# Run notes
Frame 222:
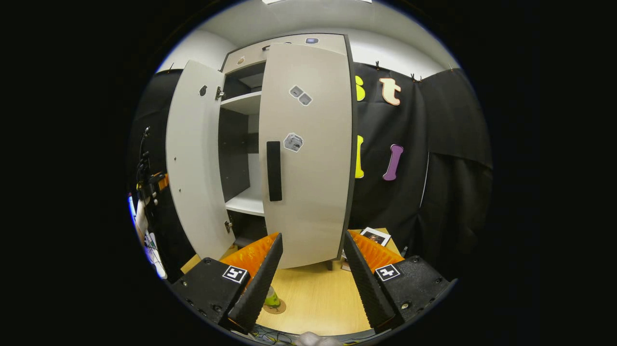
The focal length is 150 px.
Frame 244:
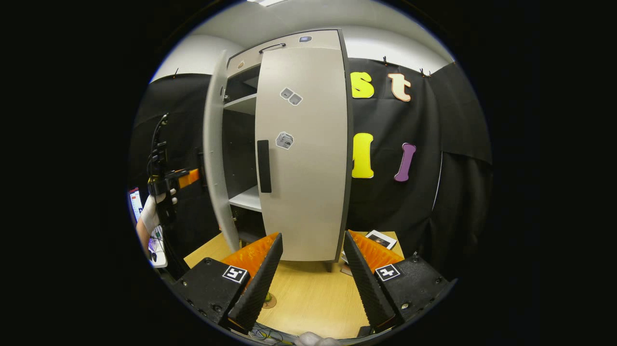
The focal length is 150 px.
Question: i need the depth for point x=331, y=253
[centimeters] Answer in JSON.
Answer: {"value_cm": 48.1}

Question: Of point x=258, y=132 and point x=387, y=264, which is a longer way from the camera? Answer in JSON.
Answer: {"value": "point x=258, y=132"}

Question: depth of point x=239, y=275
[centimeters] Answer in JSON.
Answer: {"value_cm": 6.3}

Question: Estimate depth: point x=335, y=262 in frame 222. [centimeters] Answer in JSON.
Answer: {"value_cm": 60.4}

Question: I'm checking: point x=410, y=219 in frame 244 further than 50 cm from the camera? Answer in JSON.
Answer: {"value": true}

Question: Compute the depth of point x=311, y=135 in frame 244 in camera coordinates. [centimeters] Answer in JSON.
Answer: {"value_cm": 35.8}

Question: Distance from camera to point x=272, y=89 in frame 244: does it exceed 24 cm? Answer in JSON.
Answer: {"value": true}

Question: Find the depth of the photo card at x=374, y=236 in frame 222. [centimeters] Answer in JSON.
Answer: {"value_cm": 62.1}

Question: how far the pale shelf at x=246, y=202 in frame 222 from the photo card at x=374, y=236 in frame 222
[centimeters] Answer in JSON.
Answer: {"value_cm": 61.6}

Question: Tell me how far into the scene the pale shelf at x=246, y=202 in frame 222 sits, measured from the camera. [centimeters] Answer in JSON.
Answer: {"value_cm": 54.3}

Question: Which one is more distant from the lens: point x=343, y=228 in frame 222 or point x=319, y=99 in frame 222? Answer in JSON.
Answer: {"value": "point x=343, y=228 in frame 222"}

